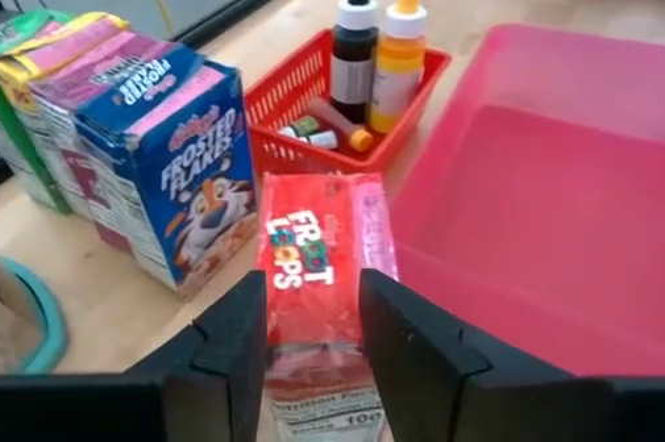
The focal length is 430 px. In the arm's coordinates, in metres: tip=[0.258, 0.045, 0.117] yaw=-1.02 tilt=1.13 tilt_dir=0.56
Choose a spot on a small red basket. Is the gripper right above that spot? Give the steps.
Small red basket: at (299, 94)
Going straight down, the gripper lands at: (310, 283)
Gap right in the picture ≈ 0.010 m (measured parallel to the ground, though from here the point appears left of the landing spot)
Gap up in the picture ≈ 0.258 m
Picture right, in the arm's axes = (cos(yaw), sin(yaw)) = (cos(-1.02), sin(-1.02)) = (0.523, -0.852)
Picture up, in the arm's axes = (-sin(yaw), cos(yaw)) = (0.852, 0.523)
Move = gap right × picture right + gap up × picture up = 0.010 × (0.523, -0.852) + 0.258 × (0.852, 0.523) = (0.225, 0.126) m
Target = tip + move = (0.258, 0.045) + (0.225, 0.126) = (0.483, 0.171) m
Distance to move = √(0.225² + 0.126²) = 0.258 m
Lined up (within 0.02 m)? 0.258 ≥ 0.02, so no
